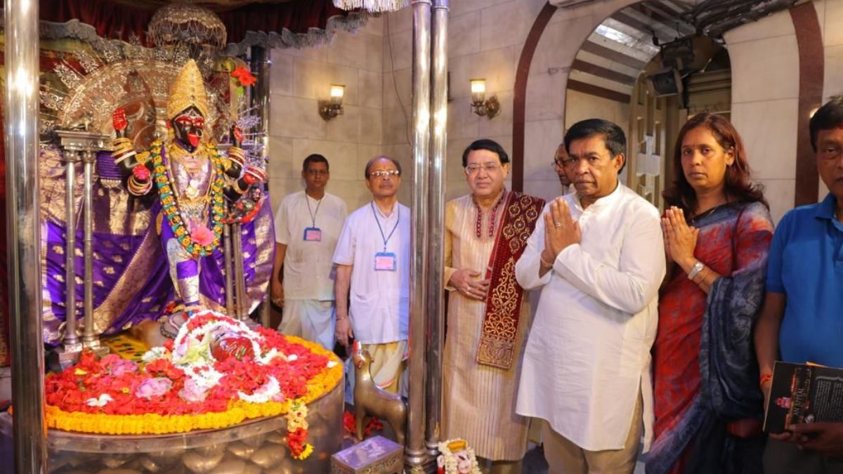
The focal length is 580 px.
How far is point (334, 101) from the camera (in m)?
6.266
